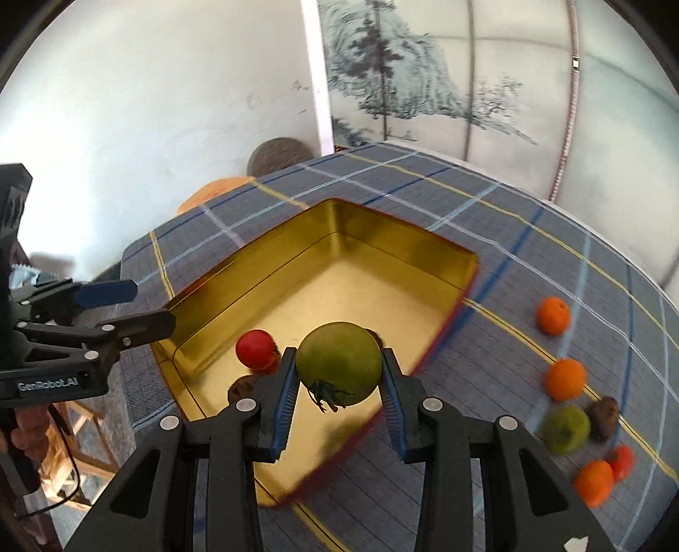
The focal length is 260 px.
Hey, which is nearer the camera, the gold tray located at [348, 221] or the green tomato located at [338, 363]?
A. the gold tray
B. the green tomato
=> B
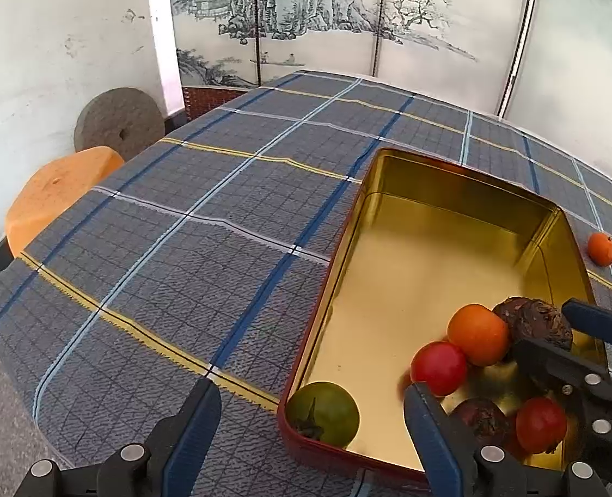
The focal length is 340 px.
Hey, which is nearer the camera, the round grey stone located at [118, 117] or the brown fruit located at [534, 321]?
A. the round grey stone
B. the brown fruit
=> B
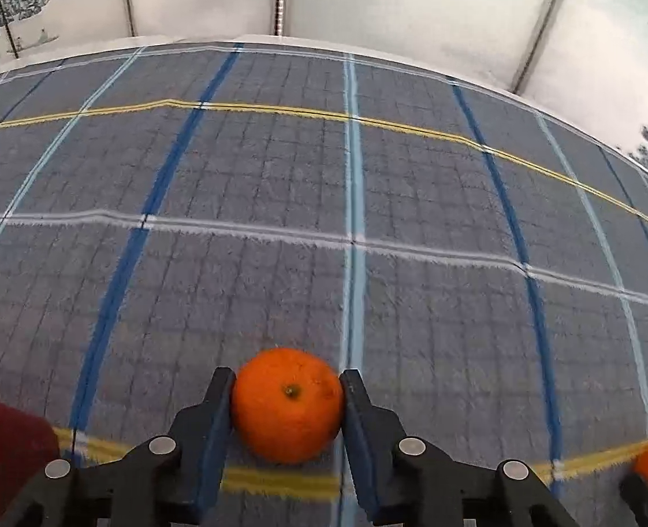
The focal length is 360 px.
Hey, which is nearer the camera, the point at [125, 319] or the point at [170, 506]?
A. the point at [170, 506]
B. the point at [125, 319]
=> A
